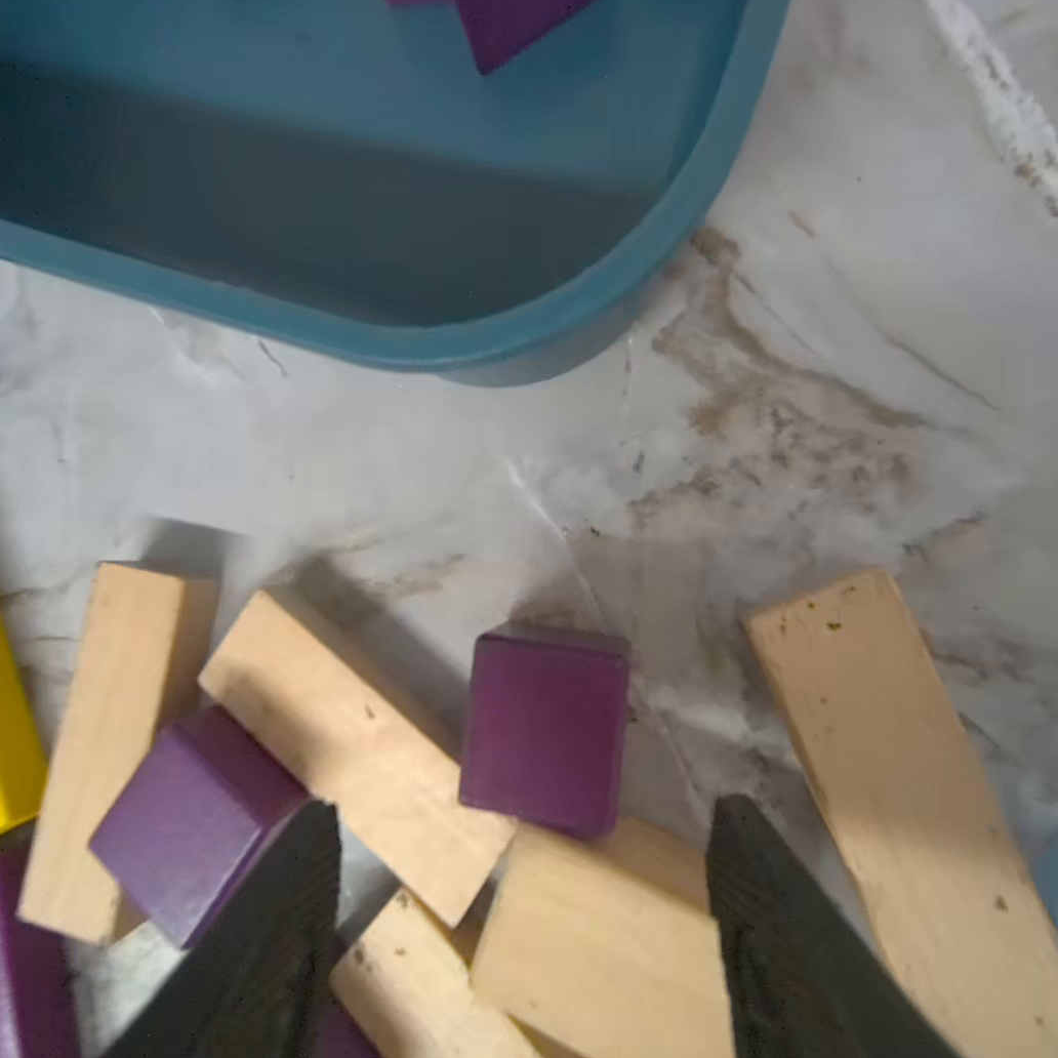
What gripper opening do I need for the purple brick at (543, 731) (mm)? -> 30
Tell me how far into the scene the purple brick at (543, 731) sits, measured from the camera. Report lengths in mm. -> 128
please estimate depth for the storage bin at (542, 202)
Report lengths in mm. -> 170
